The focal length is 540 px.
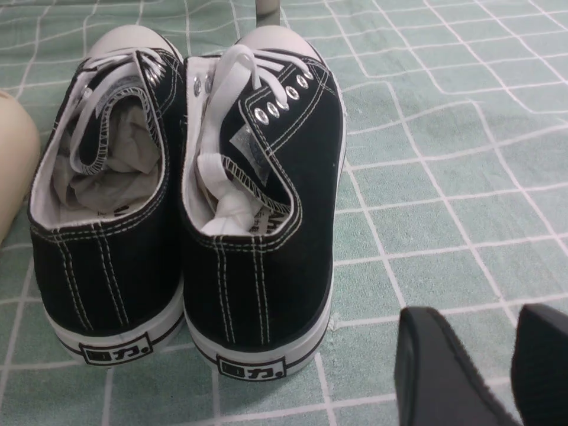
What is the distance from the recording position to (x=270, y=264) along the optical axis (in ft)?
0.604

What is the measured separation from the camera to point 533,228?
28.4 centimetres

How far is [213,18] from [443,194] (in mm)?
351

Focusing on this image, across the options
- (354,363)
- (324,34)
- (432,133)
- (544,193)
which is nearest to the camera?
(354,363)

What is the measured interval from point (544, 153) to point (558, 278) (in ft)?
0.290

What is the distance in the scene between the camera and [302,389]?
0.252m

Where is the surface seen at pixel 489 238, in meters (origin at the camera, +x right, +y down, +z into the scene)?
(0.106, 0.013, 0.286)

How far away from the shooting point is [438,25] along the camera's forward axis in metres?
0.442

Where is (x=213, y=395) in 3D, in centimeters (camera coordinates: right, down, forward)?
(-3.4, 8.8, 25.7)

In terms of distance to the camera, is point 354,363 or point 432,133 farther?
point 432,133

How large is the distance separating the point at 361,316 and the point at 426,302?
0.107 feet

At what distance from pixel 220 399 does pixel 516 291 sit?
0.150 meters

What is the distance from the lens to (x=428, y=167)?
0.334 metres

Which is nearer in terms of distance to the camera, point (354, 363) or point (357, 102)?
point (354, 363)

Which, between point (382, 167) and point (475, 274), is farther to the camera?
point (382, 167)

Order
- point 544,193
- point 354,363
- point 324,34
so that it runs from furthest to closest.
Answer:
point 324,34
point 544,193
point 354,363

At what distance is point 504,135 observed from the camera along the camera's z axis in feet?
1.102

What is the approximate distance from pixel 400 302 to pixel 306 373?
0.059m

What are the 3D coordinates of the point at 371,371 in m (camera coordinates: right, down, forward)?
(0.040, 0.073, 0.251)

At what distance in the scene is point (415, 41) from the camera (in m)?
0.435

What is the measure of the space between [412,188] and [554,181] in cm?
7.4

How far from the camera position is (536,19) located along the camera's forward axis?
1.349ft

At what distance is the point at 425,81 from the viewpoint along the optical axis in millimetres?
394
